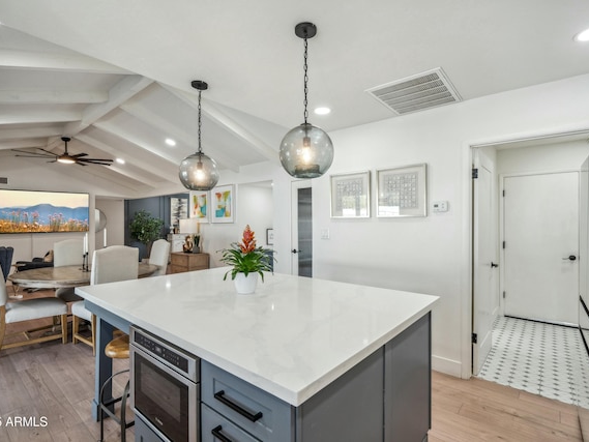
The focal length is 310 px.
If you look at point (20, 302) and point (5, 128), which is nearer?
point (20, 302)

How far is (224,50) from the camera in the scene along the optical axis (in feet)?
6.58

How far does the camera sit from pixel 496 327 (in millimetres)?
3761

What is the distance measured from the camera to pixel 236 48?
6.47 feet

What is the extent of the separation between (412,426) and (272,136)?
3515 millimetres

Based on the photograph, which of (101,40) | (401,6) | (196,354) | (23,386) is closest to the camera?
(196,354)

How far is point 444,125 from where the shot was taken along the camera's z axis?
272cm

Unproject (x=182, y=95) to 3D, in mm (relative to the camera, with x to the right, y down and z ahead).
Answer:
(-1195, -1347, 3344)

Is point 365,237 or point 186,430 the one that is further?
point 365,237

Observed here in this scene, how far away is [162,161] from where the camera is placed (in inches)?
248

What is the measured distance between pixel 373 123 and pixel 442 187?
39.4 inches

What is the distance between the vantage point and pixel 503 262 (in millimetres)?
4084

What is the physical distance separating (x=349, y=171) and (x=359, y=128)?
1.52 ft

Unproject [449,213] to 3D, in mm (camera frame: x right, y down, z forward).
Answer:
(1380, -64, 2671)

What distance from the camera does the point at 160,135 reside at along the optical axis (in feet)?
16.4

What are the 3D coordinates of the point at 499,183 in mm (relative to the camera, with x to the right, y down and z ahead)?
(2776, -503, 4052)

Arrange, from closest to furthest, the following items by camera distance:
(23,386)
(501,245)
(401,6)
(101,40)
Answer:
(401,6)
(101,40)
(23,386)
(501,245)

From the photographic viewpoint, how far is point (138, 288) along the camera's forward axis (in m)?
2.08

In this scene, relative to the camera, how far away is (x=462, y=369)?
103 inches

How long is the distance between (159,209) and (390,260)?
914 cm

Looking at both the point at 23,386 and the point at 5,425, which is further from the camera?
the point at 23,386

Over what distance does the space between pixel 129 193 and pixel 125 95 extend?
599cm

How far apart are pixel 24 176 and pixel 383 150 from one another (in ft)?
26.8
